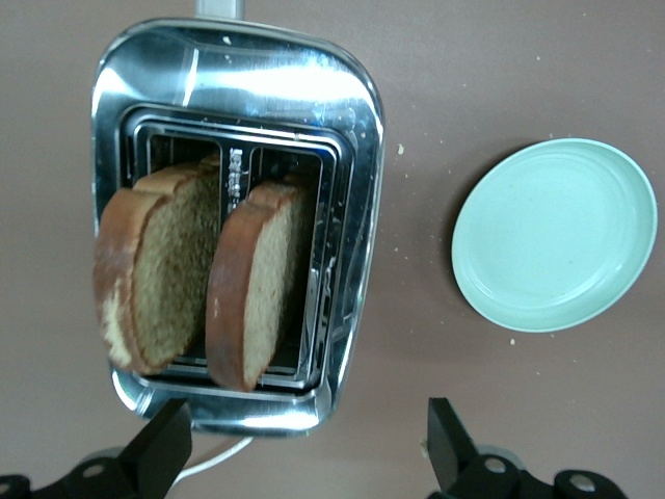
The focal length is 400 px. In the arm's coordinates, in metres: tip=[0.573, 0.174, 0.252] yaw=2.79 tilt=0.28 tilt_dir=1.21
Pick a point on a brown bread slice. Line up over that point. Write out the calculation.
Brown bread slice: pixel (156, 243)
Spot straight below the gripper: (318, 311)
Offset right in the image ≈ -0.073 m
Offset up in the image ≈ 0.055 m
Image right, in the arm's axes = (cos(yaw), sin(yaw)) = (cos(2.79), sin(2.79)) = (-0.939, 0.344)
Image up, in the arm's axes = (-sin(yaw), cos(yaw)) = (-0.344, -0.939)
Move = offset right * image right + offset up * image up = -0.073 * (-0.939, 0.344) + 0.055 * (-0.344, -0.939) = (0.050, -0.077) m
Target = tip + move = (0.573, 0.174) + (0.050, -0.077) = (0.623, 0.097) m
Length of the move = sqrt(0.050^2 + (-0.077)^2) = 0.092 m
Lined up before the move (within 0.02 m)? 0.092 >= 0.02, so no
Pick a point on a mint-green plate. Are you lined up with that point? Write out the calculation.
Mint-green plate: pixel (555, 234)
Spot straight below the gripper: (318, 311)
Offset right in the image ≈ 0.234 m
Offset up in the image ≈ -0.015 m (measured parallel to the ground, though from here the point appears above the landing spot)
Image right, in the arm's axes = (cos(yaw), sin(yaw)) = (cos(2.79), sin(2.79)) = (-0.939, 0.344)
Image up, in the arm's axes = (-sin(yaw), cos(yaw)) = (-0.344, -0.939)
Move = offset right * image right + offset up * image up = 0.234 * (-0.939, 0.344) + (-0.015) * (-0.344, -0.939) = (-0.215, 0.095) m
Target = tip + move = (0.573, 0.174) + (-0.215, 0.095) = (0.358, 0.269) m
Length of the move = sqrt((-0.215)^2 + 0.095^2) = 0.235 m
Lined up (within 0.02 m)? 0.235 >= 0.02, so no
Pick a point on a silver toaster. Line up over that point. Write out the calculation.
Silver toaster: pixel (271, 99)
Spot straight below the gripper: (318, 311)
Offset right in the image ≈ -0.018 m
Offset up in the image ≈ 0.118 m
Image right, in the arm's axes = (cos(yaw), sin(yaw)) = (cos(2.79), sin(2.79)) = (-0.939, 0.344)
Image up, in the arm's axes = (-sin(yaw), cos(yaw)) = (-0.344, -0.939)
Move = offset right * image right + offset up * image up = -0.018 * (-0.939, 0.344) + 0.118 * (-0.344, -0.939) = (-0.024, -0.117) m
Target = tip + move = (0.573, 0.174) + (-0.024, -0.117) = (0.549, 0.057) m
Length of the move = sqrt((-0.024)^2 + (-0.117)^2) = 0.119 m
Lined up before the move (within 0.02 m)? 0.119 >= 0.02, so no
